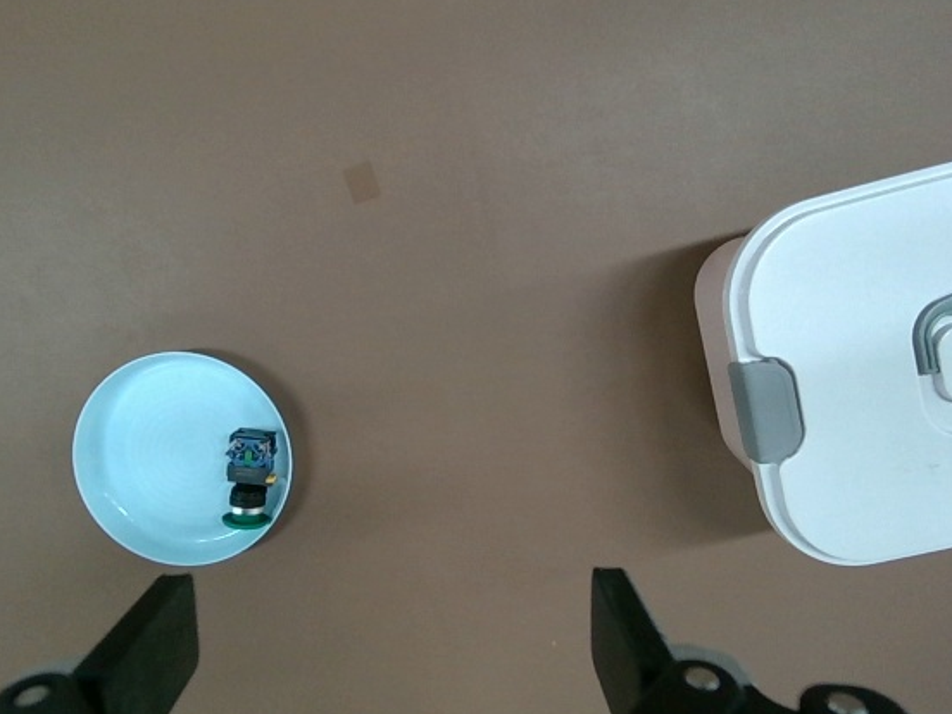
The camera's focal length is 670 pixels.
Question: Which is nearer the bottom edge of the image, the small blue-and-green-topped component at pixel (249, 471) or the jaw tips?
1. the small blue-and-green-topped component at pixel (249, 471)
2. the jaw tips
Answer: 2

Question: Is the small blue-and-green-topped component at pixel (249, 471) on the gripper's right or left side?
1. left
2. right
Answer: 1

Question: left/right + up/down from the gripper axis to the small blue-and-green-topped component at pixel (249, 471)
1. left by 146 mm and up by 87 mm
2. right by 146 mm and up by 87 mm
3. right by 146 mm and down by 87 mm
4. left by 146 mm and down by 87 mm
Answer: 4

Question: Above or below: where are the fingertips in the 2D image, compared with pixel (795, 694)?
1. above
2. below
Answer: 1

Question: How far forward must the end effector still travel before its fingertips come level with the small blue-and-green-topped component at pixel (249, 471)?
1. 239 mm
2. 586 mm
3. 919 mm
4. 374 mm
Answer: 4

